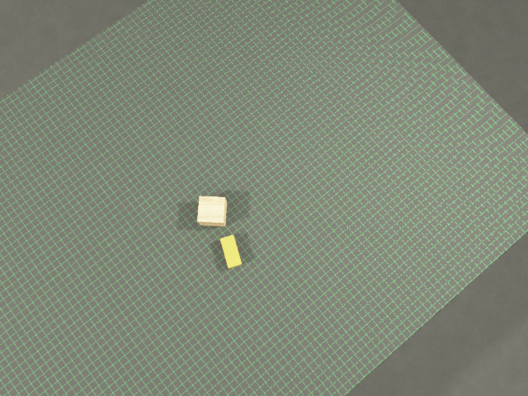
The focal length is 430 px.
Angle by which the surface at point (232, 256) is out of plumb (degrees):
90 degrees
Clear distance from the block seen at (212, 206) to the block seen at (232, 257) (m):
0.023 m
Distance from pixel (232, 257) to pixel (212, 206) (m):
0.100 m
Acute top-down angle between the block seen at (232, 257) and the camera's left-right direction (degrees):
73 degrees
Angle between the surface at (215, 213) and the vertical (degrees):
90 degrees
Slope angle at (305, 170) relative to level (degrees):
0 degrees
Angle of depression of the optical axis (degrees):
78 degrees
